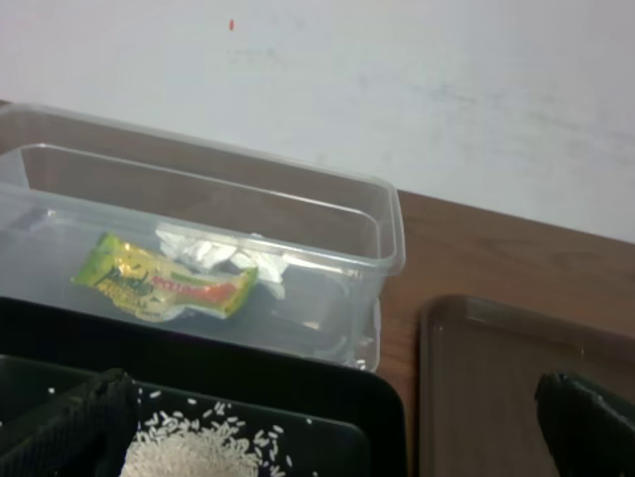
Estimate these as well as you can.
**Question:** Where does the yellow-green snack wrapper seen at (149, 285) sit, left or right, with respect to the gripper?
**Answer:** left

**Question:** Is the gripper going to be short of the yellow-green snack wrapper seen at (149, 285) even after moving 400 mm in the direction it points? (yes/no)
**Answer:** no

